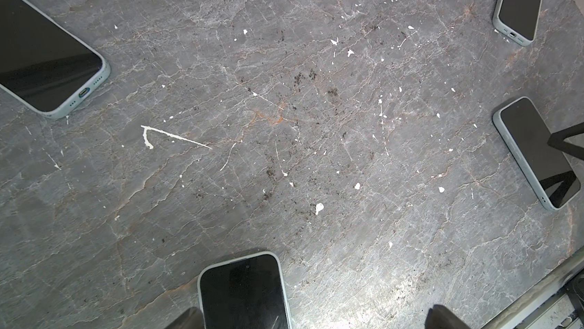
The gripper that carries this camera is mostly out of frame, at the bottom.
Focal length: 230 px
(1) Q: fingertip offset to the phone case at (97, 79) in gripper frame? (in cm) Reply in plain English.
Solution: 21.1 centimeters left, 7.7 centimeters up and 18.8 centimeters forward in the gripper frame.
